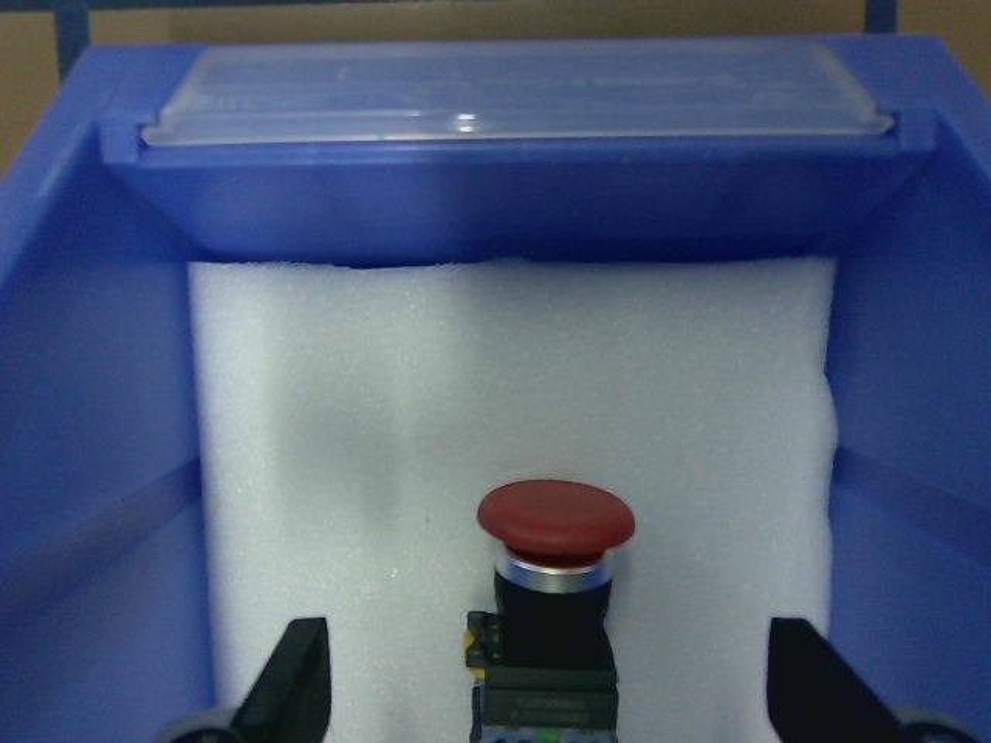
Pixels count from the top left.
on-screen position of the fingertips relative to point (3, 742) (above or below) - above
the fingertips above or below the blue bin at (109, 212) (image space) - below
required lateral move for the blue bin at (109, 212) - left
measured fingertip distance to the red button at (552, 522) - 1.0 in
